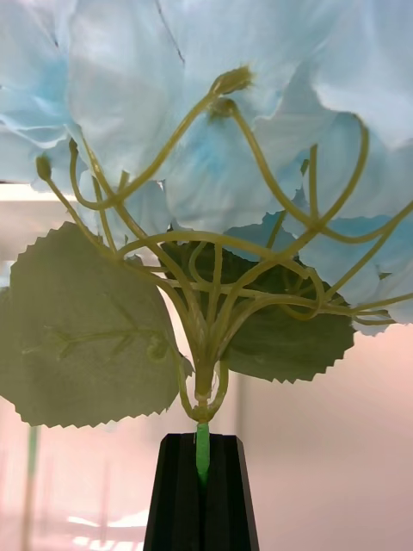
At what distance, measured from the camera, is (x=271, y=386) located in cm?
34.3

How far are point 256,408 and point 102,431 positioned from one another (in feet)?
0.51

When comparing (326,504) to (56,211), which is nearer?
(56,211)

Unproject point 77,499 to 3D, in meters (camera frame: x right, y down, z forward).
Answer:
(-0.124, 0.220, 0.328)

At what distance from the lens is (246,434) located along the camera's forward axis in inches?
13.26

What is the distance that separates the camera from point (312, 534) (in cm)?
31.8

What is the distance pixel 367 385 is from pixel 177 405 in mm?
192

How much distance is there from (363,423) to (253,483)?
0.407 ft

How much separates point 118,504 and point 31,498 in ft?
0.29

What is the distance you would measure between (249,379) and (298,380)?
0.05 m

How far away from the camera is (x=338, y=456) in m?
0.33

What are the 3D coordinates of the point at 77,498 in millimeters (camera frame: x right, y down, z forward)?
(-125, 219, 328)

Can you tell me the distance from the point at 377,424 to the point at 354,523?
0.09 m

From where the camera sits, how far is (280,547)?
318mm

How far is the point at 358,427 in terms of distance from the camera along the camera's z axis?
0.33 meters

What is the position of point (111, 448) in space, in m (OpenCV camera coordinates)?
(-0.093, 0.173, 0.334)

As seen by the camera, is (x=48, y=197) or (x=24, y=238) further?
(x=24, y=238)

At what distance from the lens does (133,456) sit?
33.1 cm

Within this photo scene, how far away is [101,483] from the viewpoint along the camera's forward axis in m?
0.33

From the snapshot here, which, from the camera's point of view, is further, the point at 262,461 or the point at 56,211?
the point at 262,461

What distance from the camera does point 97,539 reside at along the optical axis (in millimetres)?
321
